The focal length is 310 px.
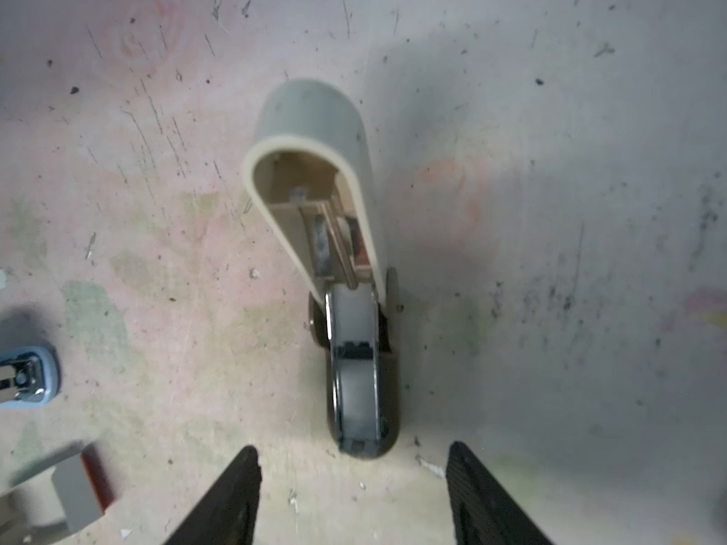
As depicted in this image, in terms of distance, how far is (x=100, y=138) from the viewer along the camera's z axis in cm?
14.1

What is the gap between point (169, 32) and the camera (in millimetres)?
135

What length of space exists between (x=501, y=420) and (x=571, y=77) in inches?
4.43

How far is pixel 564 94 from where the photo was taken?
10.9 centimetres

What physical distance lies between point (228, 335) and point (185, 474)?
0.07 m

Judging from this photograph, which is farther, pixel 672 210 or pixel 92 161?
pixel 92 161

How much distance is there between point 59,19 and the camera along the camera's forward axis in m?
0.14

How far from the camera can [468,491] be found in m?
0.08

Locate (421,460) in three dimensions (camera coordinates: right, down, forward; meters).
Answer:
(0.022, 0.067, 0.116)

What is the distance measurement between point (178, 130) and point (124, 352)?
0.10 meters

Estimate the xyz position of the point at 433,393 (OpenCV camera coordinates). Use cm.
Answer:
(2.6, 4.3, 11.6)

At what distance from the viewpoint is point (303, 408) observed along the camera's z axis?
0.406ft

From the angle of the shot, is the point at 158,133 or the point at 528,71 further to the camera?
the point at 158,133

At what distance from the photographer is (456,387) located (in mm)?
114

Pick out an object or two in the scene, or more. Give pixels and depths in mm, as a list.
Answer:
- stapler [354, 368]: 102 mm

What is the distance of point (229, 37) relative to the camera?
130mm

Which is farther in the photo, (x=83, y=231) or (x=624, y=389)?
(x=83, y=231)

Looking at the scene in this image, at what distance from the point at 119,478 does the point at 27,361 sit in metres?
0.07
